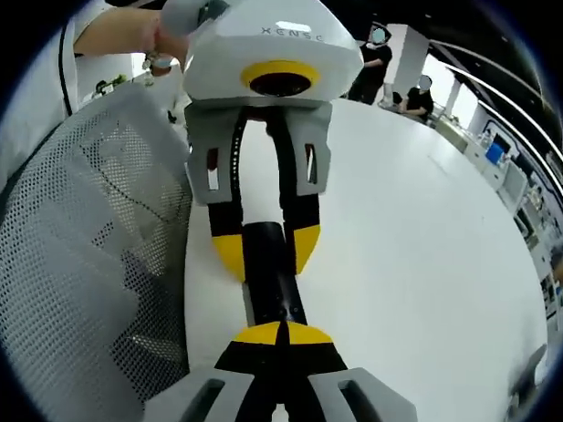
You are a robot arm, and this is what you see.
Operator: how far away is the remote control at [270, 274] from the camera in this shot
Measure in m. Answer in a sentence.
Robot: The depth is 0.148 m.
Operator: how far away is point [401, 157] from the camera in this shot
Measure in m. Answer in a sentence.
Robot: The depth is 0.367 m.
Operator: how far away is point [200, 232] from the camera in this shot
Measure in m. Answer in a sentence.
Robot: The depth is 0.182 m.
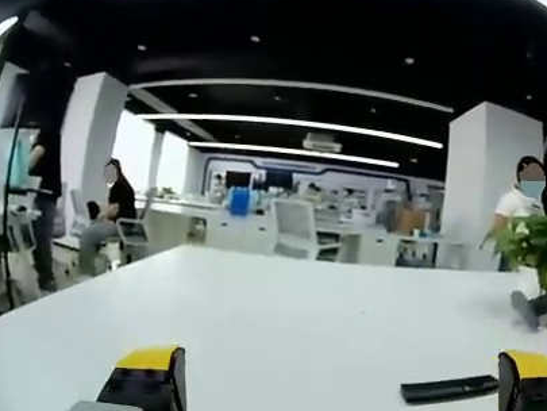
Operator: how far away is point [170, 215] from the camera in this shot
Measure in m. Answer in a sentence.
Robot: The depth is 3.033 m.
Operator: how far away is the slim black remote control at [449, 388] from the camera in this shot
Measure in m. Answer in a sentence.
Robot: The depth is 0.265 m.
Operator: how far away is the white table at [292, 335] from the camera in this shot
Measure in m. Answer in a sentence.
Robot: The depth is 0.479 m.
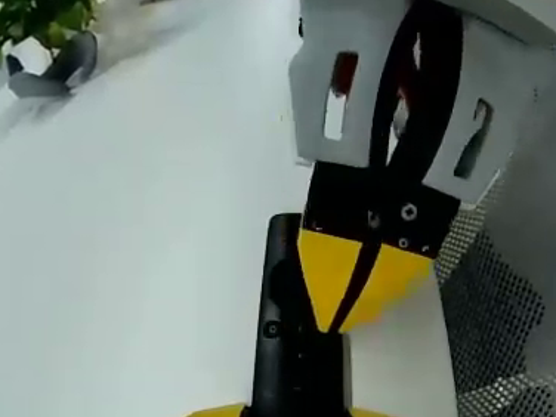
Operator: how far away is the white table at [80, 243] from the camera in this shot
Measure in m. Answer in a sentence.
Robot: The depth is 0.190 m.
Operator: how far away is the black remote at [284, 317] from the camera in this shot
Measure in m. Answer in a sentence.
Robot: The depth is 0.132 m.
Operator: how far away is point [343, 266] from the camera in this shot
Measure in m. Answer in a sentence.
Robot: The depth is 0.107 m.
